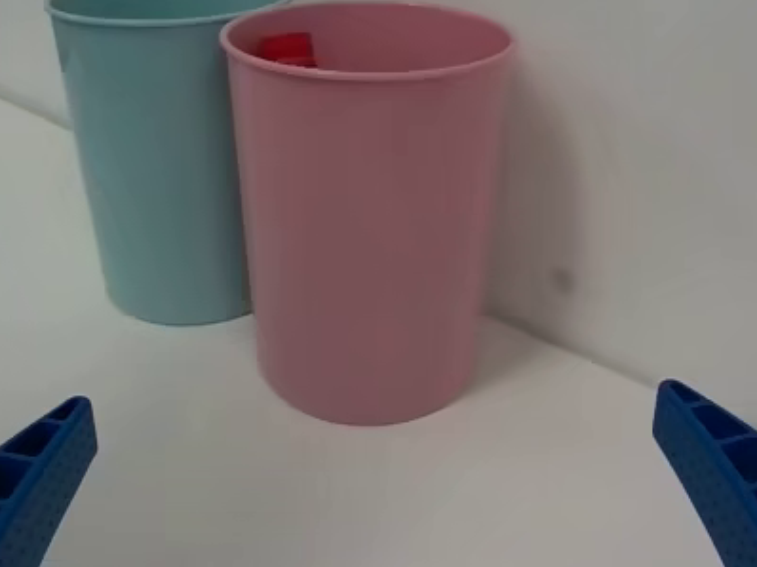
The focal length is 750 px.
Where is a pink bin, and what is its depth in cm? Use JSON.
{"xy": [368, 204], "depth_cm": 37.9}
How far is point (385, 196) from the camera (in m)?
0.377
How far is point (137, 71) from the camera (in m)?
0.443
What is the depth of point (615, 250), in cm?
46.2
